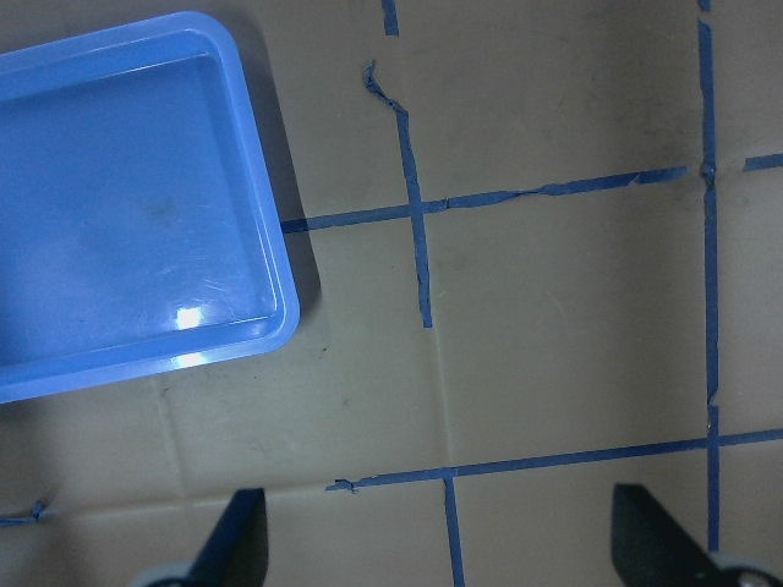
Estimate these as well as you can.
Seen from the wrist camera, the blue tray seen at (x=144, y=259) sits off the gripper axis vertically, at 57 mm up.
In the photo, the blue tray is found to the left of the gripper.
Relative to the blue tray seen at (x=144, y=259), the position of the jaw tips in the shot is lower.
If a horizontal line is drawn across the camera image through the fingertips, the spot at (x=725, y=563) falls below it.
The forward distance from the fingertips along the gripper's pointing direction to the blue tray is 327 mm.
